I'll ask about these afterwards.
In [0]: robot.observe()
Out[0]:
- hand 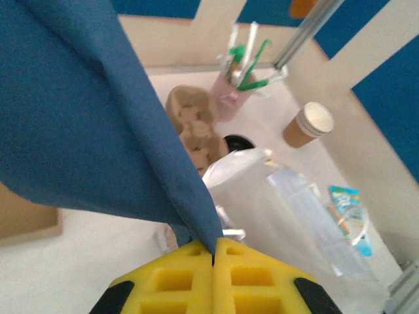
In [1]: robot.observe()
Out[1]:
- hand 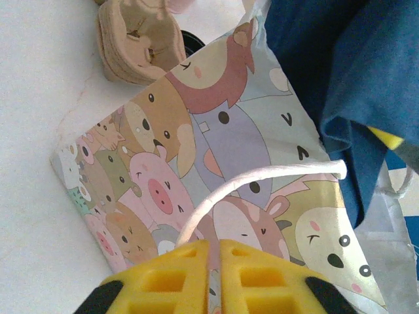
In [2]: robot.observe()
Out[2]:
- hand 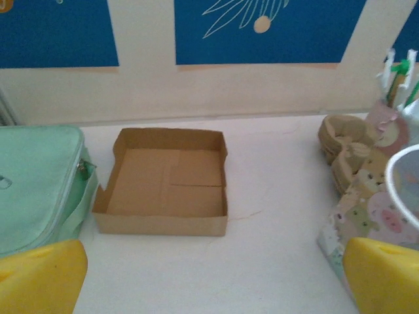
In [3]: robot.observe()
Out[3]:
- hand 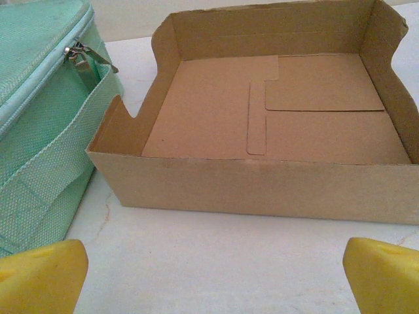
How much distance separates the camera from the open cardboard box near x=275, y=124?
roughly 221 mm
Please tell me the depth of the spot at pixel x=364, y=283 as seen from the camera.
roughly 82 mm
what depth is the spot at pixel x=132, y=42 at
roughly 374 mm
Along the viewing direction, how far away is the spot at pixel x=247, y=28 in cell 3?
roughly 276 mm
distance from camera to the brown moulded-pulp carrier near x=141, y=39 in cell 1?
roughly 348 mm
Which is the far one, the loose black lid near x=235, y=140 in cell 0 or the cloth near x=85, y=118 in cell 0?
the loose black lid
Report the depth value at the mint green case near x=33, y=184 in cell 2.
roughly 374 mm
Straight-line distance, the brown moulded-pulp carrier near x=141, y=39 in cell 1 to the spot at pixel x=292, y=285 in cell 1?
roughly 363 mm
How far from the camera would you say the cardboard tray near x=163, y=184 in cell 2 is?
roughly 493 mm
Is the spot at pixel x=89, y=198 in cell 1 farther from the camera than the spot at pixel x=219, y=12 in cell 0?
no
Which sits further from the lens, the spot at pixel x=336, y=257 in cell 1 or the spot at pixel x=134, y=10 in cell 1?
the spot at pixel x=134, y=10 in cell 1
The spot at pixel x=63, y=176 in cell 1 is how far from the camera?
roughly 262 mm
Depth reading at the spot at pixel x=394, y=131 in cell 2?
roughly 259 mm
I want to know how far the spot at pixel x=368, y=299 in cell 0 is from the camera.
roughly 280 mm
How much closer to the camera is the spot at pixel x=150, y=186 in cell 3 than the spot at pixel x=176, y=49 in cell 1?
186 mm
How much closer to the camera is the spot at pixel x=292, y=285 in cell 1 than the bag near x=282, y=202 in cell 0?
286 mm
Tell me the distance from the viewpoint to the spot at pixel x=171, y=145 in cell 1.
roughly 150 mm
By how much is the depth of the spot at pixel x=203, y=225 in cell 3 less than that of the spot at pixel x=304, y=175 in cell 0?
522 mm
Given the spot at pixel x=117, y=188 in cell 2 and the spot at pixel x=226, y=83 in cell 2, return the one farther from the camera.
the spot at pixel x=226, y=83 in cell 2
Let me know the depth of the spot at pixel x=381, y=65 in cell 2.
roughly 675 mm
